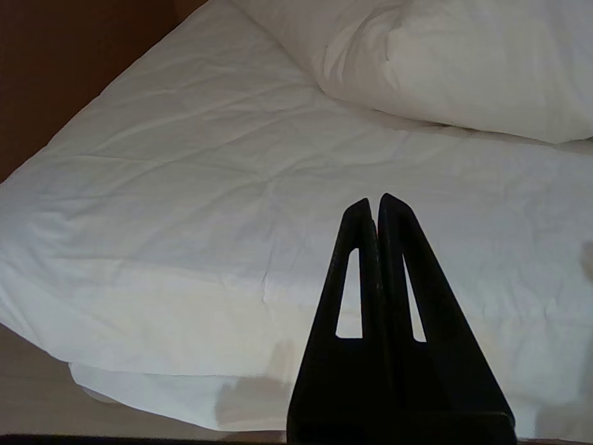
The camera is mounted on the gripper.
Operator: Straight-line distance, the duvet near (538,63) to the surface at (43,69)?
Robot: Roughly 1.667 m.
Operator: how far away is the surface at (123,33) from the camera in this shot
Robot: Close to 2.018 m.
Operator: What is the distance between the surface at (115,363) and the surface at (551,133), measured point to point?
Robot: I get 0.650 m.
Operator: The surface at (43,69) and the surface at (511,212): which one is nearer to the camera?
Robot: The surface at (511,212) sits closer.
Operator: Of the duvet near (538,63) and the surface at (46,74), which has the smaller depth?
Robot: That's the duvet near (538,63).
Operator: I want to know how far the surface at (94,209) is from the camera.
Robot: About 0.528 m from the camera.
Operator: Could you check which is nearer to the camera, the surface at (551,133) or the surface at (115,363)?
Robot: the surface at (551,133)
